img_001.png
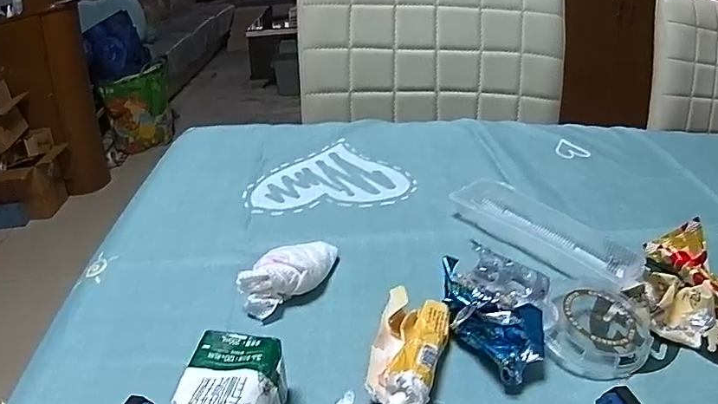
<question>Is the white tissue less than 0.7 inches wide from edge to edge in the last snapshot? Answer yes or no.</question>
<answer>no</answer>
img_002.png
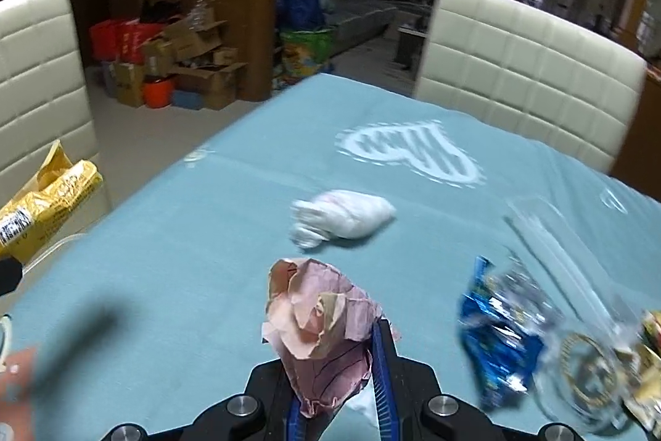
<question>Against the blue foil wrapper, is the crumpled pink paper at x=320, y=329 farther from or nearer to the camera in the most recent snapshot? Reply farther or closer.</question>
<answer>closer</answer>
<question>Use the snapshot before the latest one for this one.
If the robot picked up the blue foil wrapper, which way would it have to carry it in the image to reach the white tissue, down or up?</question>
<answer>up</answer>
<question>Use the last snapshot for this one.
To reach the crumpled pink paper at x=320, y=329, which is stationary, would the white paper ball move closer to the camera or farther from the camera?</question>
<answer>closer</answer>
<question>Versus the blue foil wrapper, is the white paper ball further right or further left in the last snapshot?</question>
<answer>left</answer>
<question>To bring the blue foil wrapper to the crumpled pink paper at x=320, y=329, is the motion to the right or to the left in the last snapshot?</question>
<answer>left</answer>
